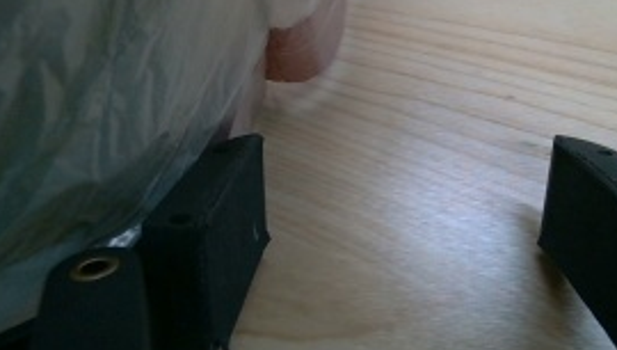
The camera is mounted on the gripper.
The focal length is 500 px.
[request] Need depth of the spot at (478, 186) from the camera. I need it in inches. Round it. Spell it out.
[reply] Four inches.
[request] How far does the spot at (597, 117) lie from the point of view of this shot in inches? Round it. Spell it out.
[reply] Five inches.
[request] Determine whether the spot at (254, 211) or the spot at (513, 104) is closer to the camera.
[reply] The spot at (254, 211).
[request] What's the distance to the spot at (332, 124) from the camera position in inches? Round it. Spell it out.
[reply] Five inches.
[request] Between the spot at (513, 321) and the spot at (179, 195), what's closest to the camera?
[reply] The spot at (179, 195).
